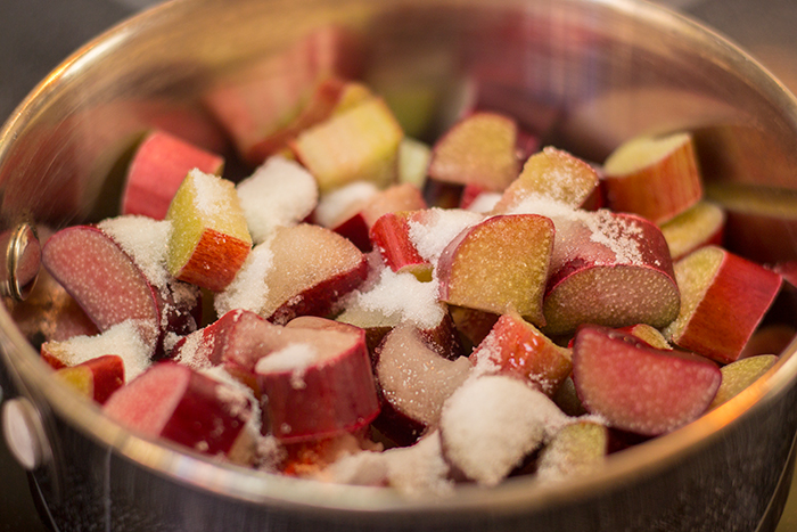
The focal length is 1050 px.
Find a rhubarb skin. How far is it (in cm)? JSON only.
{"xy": [640, 382], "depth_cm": 20.5}
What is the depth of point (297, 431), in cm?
20.1
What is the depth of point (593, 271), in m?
0.230
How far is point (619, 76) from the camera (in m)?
0.295
